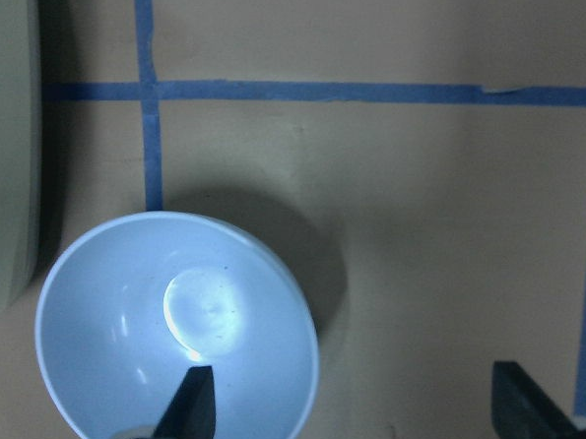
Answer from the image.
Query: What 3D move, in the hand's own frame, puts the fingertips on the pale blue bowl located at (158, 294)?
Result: 0.097 metres left, 0.003 metres up and 0.084 metres forward to get there.
